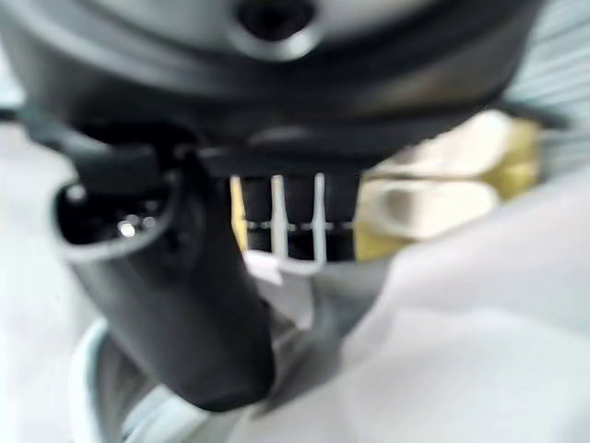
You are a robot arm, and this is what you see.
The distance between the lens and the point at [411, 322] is 10.4 cm.
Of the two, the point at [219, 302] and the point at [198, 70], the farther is the point at [219, 302].
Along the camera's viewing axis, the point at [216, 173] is 6.8 cm out.
